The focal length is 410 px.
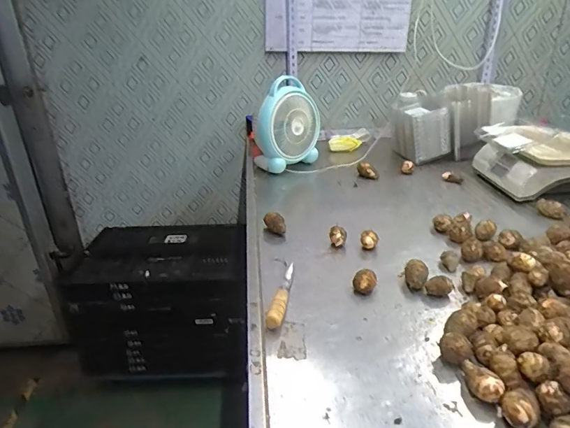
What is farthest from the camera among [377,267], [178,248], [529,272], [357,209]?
[178,248]

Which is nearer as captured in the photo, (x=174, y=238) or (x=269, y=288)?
(x=269, y=288)

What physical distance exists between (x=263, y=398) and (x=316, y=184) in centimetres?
74.5

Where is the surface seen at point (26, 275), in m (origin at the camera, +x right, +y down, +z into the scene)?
(-0.976, 0.231, 1.541)

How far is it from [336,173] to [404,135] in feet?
0.847

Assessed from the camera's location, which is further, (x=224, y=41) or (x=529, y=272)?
(x=224, y=41)

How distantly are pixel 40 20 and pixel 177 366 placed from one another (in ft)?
4.126

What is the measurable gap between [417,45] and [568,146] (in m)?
0.646

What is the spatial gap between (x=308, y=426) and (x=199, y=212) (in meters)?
1.237

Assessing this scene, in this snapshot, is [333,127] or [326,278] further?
[333,127]

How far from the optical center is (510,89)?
1405mm

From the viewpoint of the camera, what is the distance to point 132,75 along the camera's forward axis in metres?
1.387

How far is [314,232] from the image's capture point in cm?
91.7

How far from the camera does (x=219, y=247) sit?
146.3 centimetres

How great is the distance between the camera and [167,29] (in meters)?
1.341

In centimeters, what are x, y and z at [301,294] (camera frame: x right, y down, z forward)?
(2.8, 13.9, 70.8)

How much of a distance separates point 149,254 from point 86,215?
1.332ft

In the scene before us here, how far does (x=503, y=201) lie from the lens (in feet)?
3.305

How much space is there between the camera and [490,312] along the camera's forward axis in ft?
2.011

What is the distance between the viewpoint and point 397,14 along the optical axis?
4.491 ft

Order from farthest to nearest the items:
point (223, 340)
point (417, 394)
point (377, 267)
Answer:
point (223, 340) → point (377, 267) → point (417, 394)

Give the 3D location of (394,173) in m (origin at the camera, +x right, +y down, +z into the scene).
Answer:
(0.328, -0.122, 1.224)

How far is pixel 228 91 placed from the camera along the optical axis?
147.5 cm
